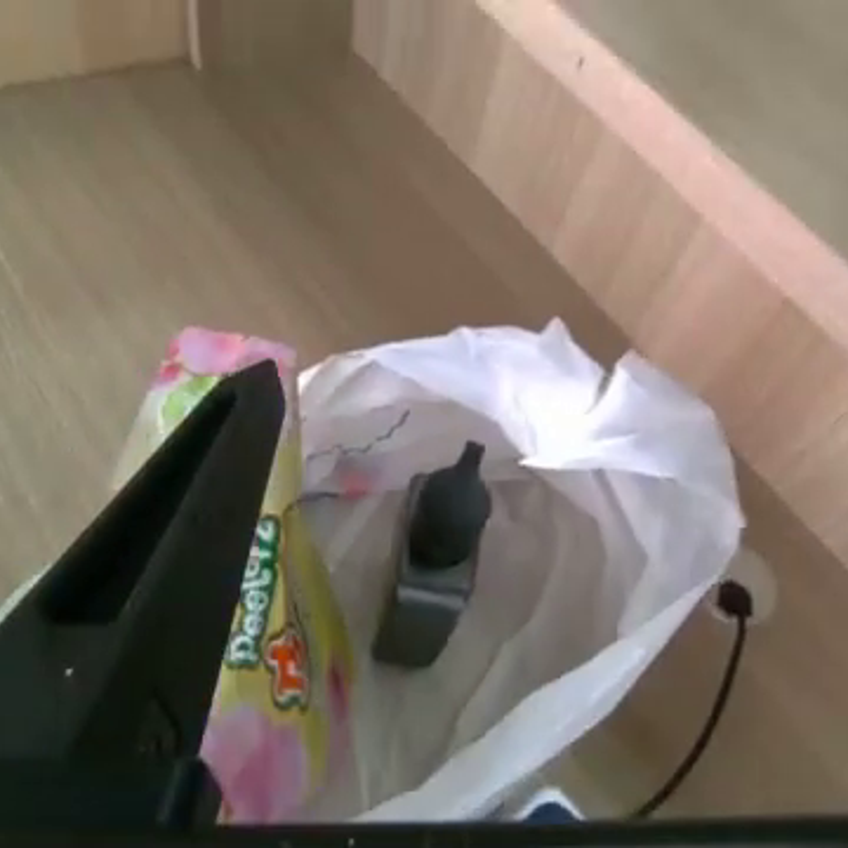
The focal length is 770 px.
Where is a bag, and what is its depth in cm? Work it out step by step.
Position in the image: (599, 422)
Endpoints: (520, 331), (525, 776)
Apparent span = √((525 − 520)² + (776 − 331)²) = 445 px
Physical span ≈ 19.9 cm
Depth = focal length × physical span ÷ apparent span = 770 × 19.9 ÷ 445 = 34.4 cm
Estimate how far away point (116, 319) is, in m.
0.476
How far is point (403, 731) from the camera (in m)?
0.381
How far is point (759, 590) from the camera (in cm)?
50.1
